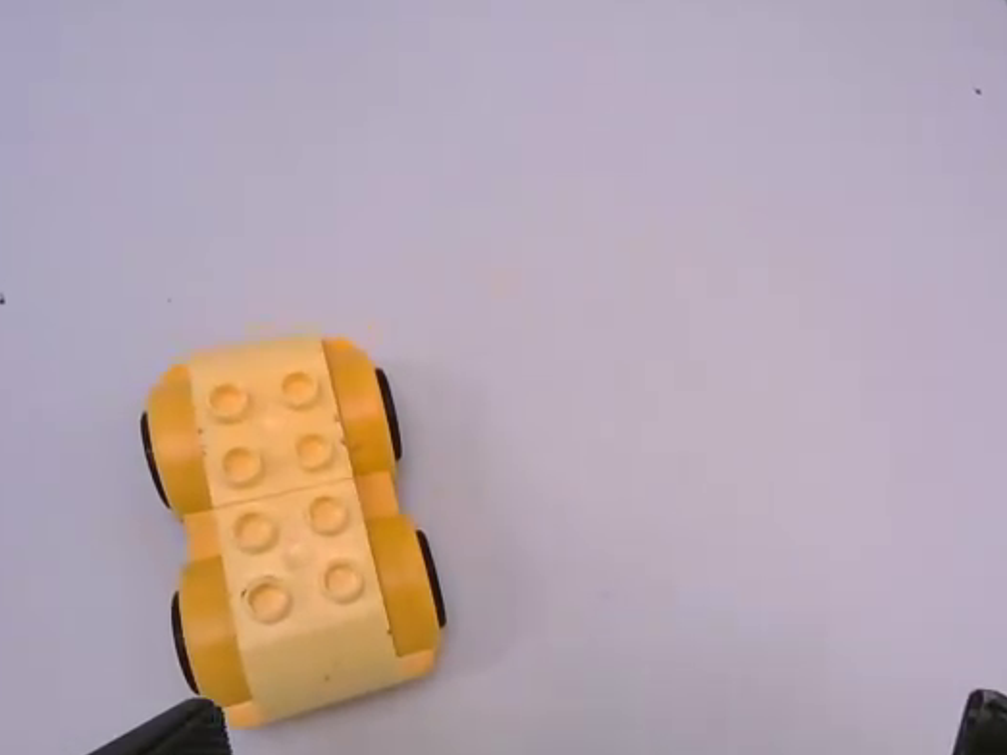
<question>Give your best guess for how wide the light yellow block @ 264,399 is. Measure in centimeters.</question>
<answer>The light yellow block @ 264,399: about 3.1 cm.</answer>
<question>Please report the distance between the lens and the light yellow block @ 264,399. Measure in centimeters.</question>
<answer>About 17.9 cm.</answer>
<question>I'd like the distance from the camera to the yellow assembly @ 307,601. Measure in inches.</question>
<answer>Approximately 6.6 in.</answer>
